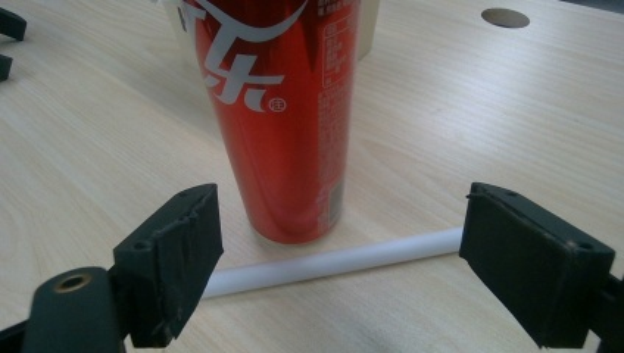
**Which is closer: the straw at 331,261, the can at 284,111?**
The can

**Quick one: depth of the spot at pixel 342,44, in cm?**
9.8 cm

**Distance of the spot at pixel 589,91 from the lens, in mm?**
262 mm

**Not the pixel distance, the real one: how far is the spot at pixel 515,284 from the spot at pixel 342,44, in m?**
0.080 m

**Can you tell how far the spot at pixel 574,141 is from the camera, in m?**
0.226 m

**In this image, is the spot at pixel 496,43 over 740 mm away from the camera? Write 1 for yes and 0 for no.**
0

